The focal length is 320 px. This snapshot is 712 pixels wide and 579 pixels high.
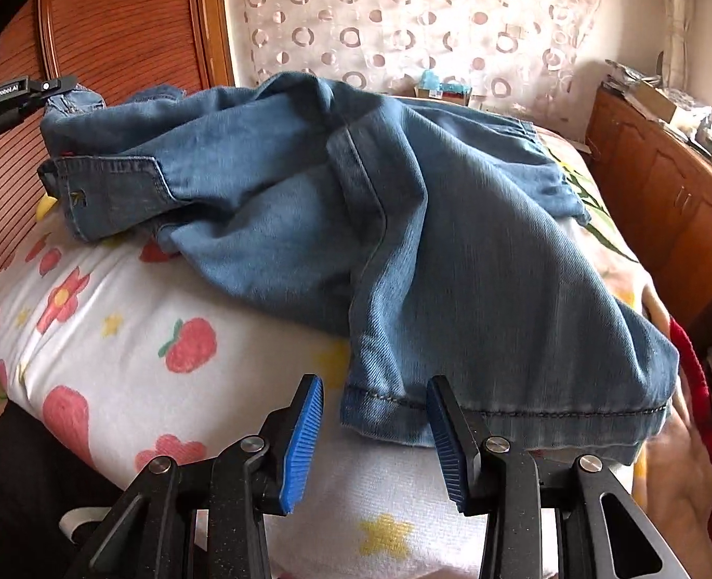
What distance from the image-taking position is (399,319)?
0.14m

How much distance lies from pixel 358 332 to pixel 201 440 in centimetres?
8.4

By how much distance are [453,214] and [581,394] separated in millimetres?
98

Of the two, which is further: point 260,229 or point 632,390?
point 260,229

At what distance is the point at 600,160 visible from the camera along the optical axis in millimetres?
1351

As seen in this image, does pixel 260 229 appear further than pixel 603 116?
No

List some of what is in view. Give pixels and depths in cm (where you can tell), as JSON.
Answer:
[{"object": "white flower-print quilt", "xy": [132, 343]}, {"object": "jeans", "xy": [429, 219], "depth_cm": 14.5}]

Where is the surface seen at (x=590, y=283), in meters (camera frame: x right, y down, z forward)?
(0.098, -0.004, 0.110)

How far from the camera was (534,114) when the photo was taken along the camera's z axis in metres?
1.53

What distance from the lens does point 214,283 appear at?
0.551 ft

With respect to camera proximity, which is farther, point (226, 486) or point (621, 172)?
point (621, 172)

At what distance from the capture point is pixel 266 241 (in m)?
0.17

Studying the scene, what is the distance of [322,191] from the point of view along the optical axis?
0.17m

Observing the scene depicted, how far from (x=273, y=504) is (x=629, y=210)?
5.645 feet

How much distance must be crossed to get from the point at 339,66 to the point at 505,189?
2.07 metres

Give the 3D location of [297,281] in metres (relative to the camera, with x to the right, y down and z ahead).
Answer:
(-0.029, -0.004, 0.160)

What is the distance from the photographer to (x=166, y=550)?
0.04 metres

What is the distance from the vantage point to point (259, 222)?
0.566ft
